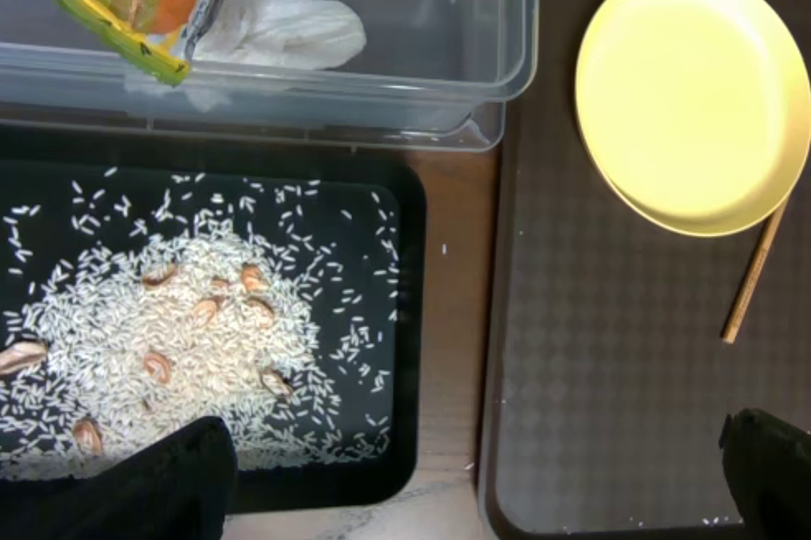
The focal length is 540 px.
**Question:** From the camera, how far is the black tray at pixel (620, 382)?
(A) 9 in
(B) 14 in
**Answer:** B

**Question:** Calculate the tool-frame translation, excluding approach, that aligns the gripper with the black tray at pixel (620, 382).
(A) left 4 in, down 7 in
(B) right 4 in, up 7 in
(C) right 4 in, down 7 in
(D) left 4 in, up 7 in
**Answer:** C

